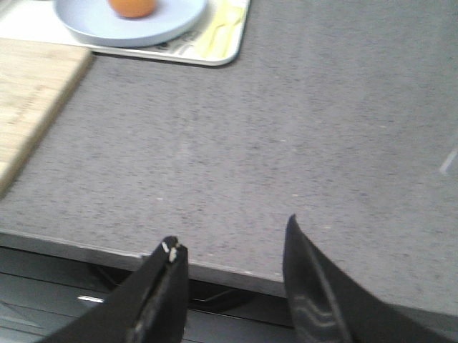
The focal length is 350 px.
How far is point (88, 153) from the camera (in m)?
0.387
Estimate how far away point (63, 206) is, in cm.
34.5
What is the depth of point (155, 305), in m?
0.078
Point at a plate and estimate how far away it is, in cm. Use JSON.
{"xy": [93, 21], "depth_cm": 54.9}
